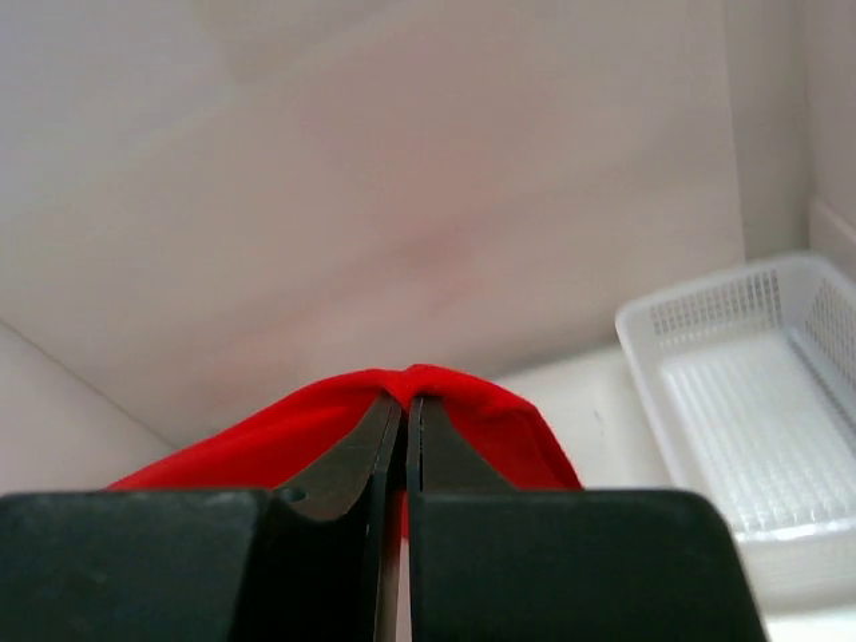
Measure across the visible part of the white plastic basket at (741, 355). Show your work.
Actual span ~ 39.4 cm
Opposite edges: (724, 272), (831, 599)
Span in pixels = sqrt((831 - 724)**2 + (599 - 272)**2) = 344 px
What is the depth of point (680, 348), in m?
0.76
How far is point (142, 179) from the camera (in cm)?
70.9
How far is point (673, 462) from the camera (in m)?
0.62
